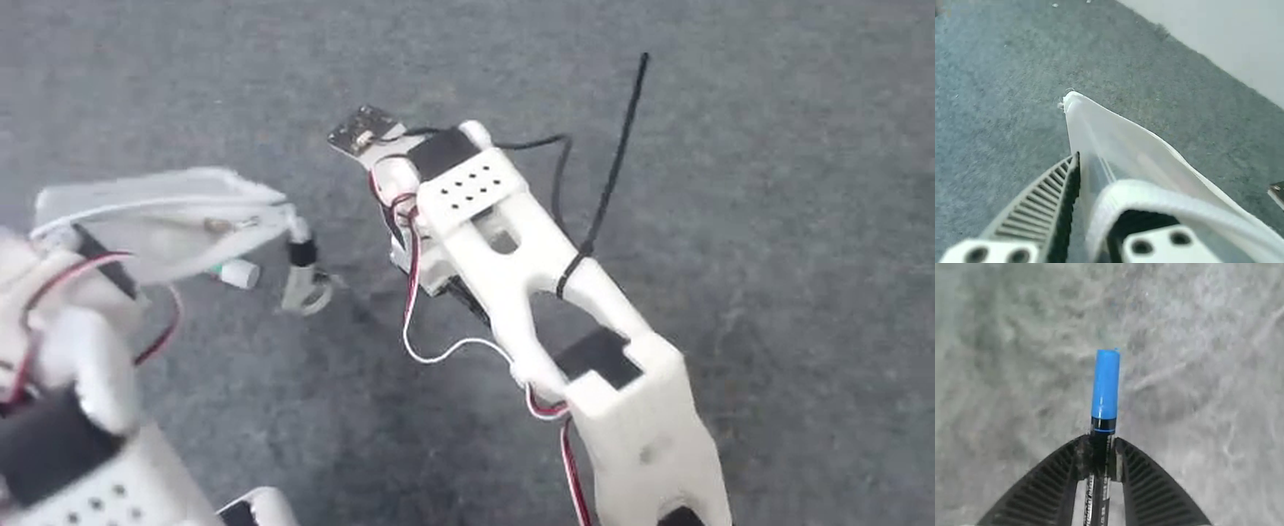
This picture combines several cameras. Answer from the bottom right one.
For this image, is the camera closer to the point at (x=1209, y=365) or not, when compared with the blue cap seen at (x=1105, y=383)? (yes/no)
No
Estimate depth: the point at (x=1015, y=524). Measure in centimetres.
About 8.1 centimetres
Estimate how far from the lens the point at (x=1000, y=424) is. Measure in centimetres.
About 16.4 centimetres
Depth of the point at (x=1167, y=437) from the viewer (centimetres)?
About 17.3 centimetres
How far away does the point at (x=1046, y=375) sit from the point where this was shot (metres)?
About 0.154 metres
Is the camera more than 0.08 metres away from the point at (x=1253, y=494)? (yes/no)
Yes
